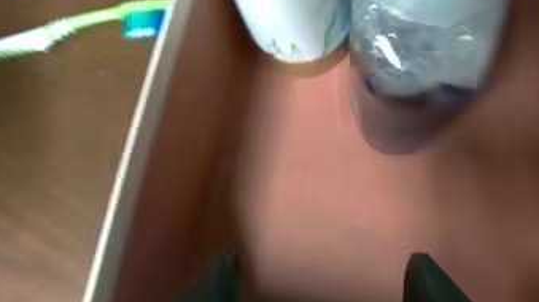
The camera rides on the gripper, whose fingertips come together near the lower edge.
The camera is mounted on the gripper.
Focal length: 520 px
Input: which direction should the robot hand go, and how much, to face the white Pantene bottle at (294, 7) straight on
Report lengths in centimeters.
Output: 0.9 cm left; 3.0 cm up
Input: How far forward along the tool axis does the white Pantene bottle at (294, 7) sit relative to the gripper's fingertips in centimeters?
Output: 9.6 cm
